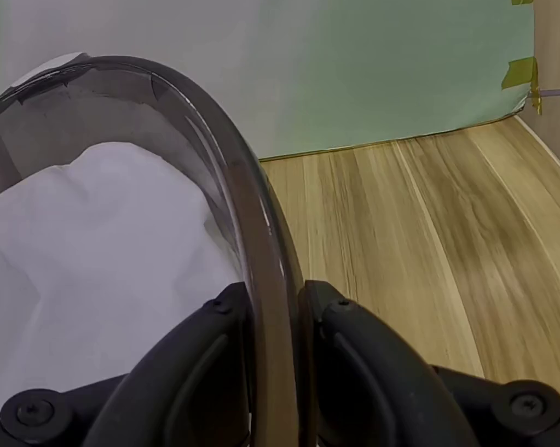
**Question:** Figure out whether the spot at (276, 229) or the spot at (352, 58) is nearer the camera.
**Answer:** Depth-wise, of the spot at (352, 58) and the spot at (276, 229), the nearer is the spot at (276, 229).

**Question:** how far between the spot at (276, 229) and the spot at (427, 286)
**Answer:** The distance separating the spot at (276, 229) and the spot at (427, 286) is roughly 11.8 in.

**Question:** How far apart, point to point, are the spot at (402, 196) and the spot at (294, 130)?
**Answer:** The vector from the spot at (402, 196) to the spot at (294, 130) has a length of 8.3 in.

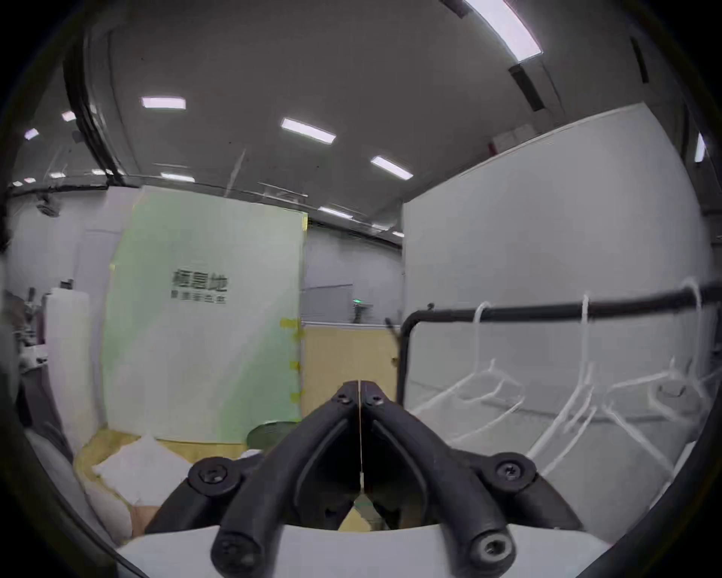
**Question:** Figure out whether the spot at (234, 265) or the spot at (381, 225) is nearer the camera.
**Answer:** Depth-wise, of the spot at (381, 225) and the spot at (234, 265), the nearer is the spot at (234, 265).

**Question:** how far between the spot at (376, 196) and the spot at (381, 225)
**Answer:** The distance separating the spot at (376, 196) and the spot at (381, 225) is roughly 44.8 in.

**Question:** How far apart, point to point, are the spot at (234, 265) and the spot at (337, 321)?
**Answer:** The vector from the spot at (234, 265) to the spot at (337, 321) has a length of 53.2 in.

